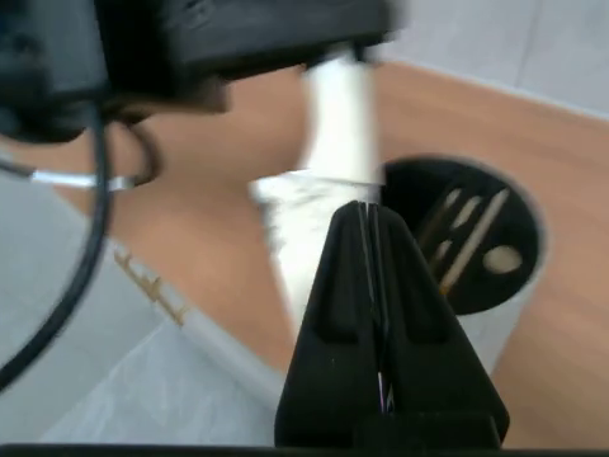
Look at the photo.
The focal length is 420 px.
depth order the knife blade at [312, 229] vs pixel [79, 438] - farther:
pixel [79, 438]
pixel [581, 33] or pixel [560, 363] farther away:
pixel [581, 33]
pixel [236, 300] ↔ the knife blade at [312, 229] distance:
15.2 inches
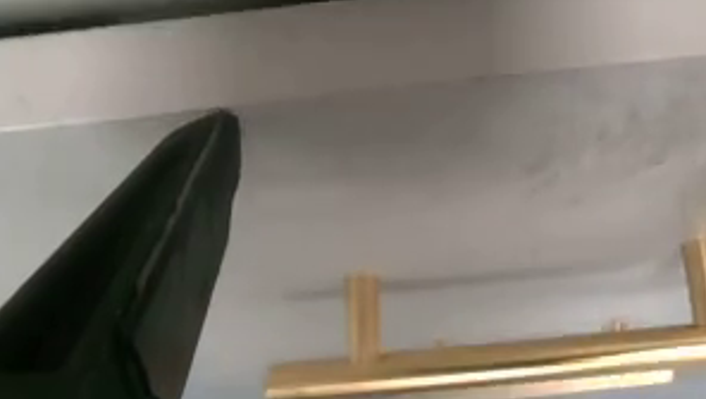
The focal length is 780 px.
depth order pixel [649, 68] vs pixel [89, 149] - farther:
pixel [89, 149]
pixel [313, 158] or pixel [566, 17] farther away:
pixel [313, 158]
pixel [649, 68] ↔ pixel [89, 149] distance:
3.7 inches
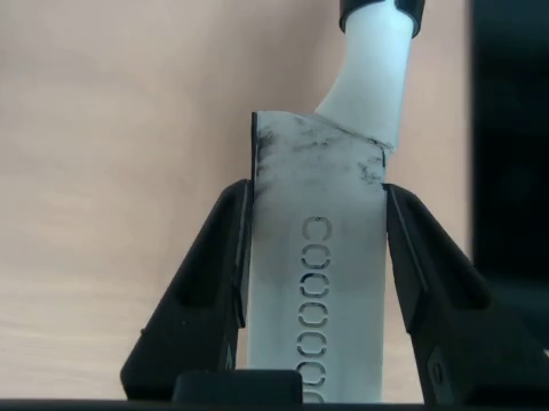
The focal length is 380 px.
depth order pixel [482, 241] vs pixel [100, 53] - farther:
pixel [100, 53]
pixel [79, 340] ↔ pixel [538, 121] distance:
15.2 inches
